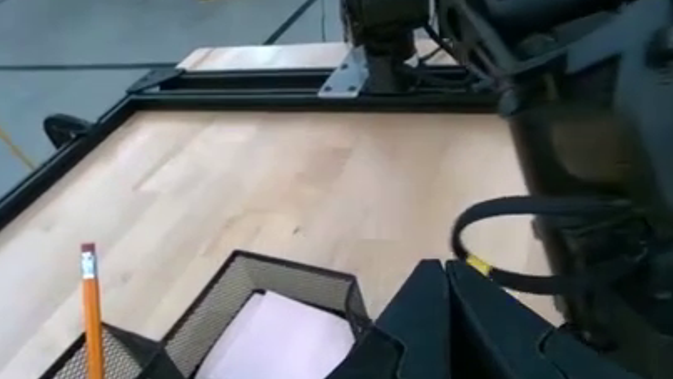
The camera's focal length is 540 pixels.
**Question:** Next: depth of the orange pencil at (91, 328) minus depth of pixel (570, 344). Give it in centimetres. A rough figure will do.
**Answer:** about 23 centimetres

**Question:** Find the depth of pixel (413, 299). Give it in centimetres. A rough figure will do.
**Answer:** about 8 centimetres

**Question:** Next: pixel (136, 162) or pixel (371, 336), which is closer to the camera?
**Answer:** pixel (371, 336)

**Question:** please estimate depth for pixel (206, 371)
Give it in centimetres. A rough figure will do.
**Answer:** about 37 centimetres

**Question:** the depth at pixel (146, 27) in centimetres? A rough figure will do.
**Answer:** about 362 centimetres

**Question:** Estimate how far from the lens pixel (281, 22) is. Give it in centimetres. A rough figure will do.
**Answer:** about 317 centimetres

**Question:** Taking depth into account, what's the distance between the orange pencil at (91, 328) and pixel (281, 22) in centimetres? A rough figure will do.
**Answer:** about 306 centimetres

**Question:** So how far is pixel (146, 27) from pixel (413, 299) in centimetres? A rough figure will do.
**Answer:** about 389 centimetres

